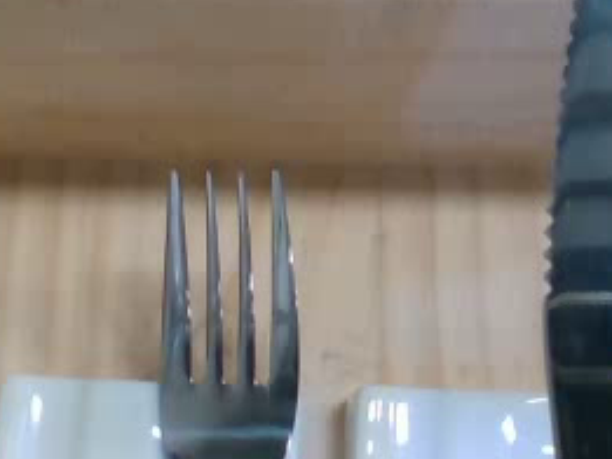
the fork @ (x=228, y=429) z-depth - 12.8 in.
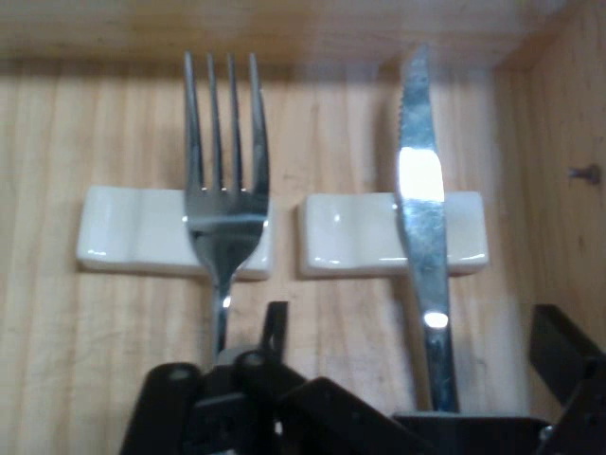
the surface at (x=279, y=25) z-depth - 9.0 in.
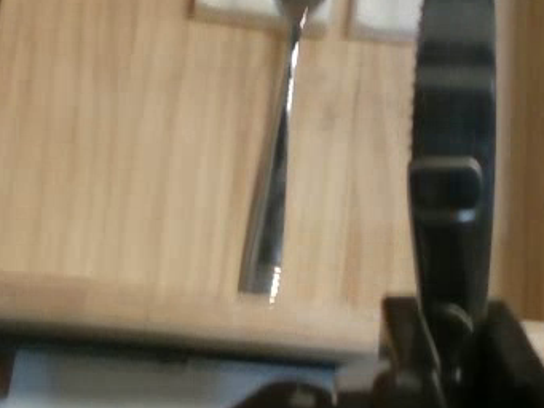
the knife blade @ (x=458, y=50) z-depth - 6.6 in.
